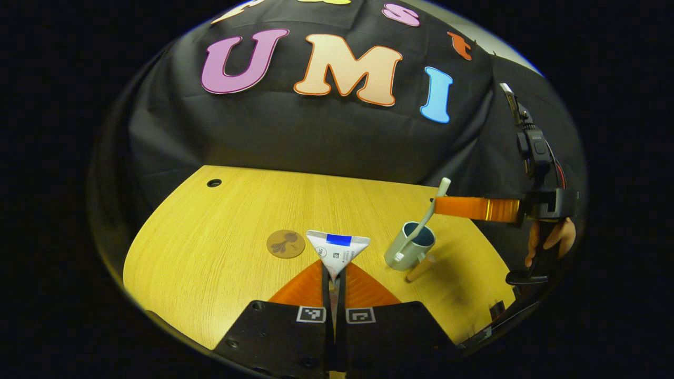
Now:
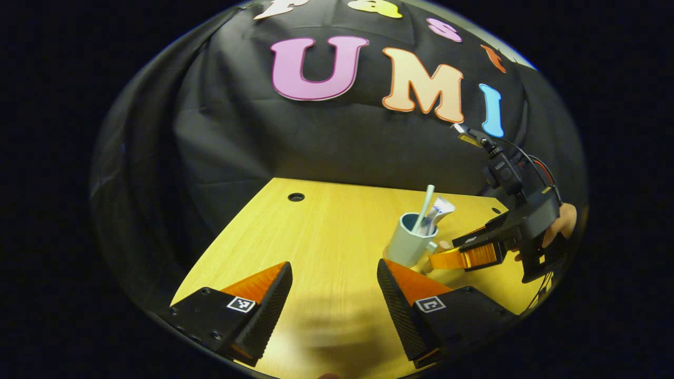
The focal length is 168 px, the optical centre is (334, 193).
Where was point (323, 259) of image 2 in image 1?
[213, 240]
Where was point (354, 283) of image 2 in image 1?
[231, 263]
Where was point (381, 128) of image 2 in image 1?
[293, 113]
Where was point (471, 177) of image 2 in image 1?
[407, 164]
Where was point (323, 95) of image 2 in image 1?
[239, 87]
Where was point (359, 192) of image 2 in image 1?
[273, 178]
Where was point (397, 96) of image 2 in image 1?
[310, 80]
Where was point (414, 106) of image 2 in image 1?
[330, 89]
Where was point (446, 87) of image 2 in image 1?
[374, 69]
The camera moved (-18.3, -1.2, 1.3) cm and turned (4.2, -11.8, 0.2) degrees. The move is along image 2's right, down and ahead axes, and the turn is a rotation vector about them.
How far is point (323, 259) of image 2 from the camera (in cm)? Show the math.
Match in image 1: (213, 240)
Lens distortion: too large to triangulate
Estimated depth ≈ 32.0 cm
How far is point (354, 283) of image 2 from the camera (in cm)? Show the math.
Match in image 1: (231, 263)
Lens distortion: too large to triangulate
Estimated depth ≈ 27.0 cm
